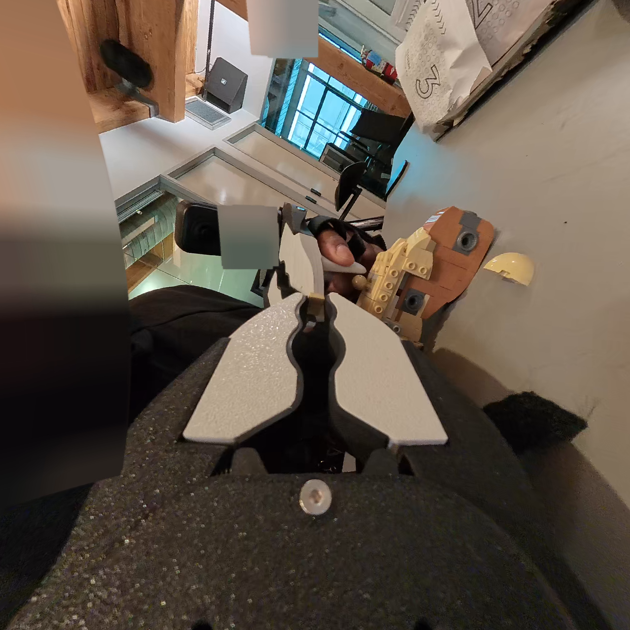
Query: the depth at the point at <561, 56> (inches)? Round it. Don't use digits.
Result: eight inches
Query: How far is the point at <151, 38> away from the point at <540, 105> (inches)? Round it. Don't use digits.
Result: one hundred fifty-two inches
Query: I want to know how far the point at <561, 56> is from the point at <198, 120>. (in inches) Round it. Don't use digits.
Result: one hundred sixty-four inches
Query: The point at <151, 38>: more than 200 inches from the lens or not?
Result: no
